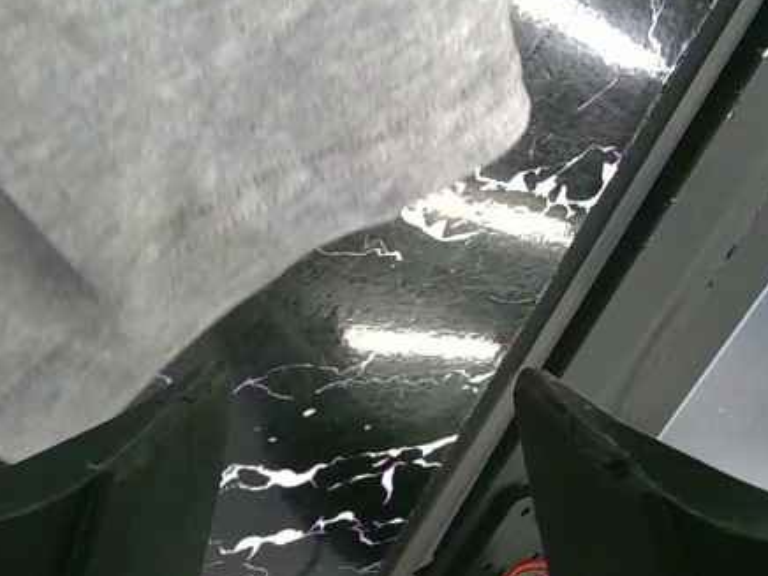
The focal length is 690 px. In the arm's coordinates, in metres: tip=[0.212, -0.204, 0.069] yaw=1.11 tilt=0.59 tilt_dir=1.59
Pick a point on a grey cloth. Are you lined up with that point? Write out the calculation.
Grey cloth: at (111, 88)
Going straight down, the gripper lands at: (269, 261)
Offset right in the image ~ -0.032 m
Offset up in the image ~ 0.054 m
Image right, in the arm's axes = (cos(yaw), sin(yaw)) = (cos(1.11), sin(1.11)) = (0.445, 0.896)
Image up, in the arm's axes = (-sin(yaw), cos(yaw)) = (-0.896, 0.445)
Move = offset right * image right + offset up * image up = -0.032 * (0.445, 0.896) + 0.054 * (-0.896, 0.445) = (-0.063, -0.005) m
Goal = tip + move = (0.212, -0.204) + (-0.063, -0.005) = (0.149, -0.209) m
Distance to move = sqrt((-0.063)**2 + (-0.005)**2) = 0.063 m
Lined up (within 0.02 m)? 0.063 >= 0.02, so no
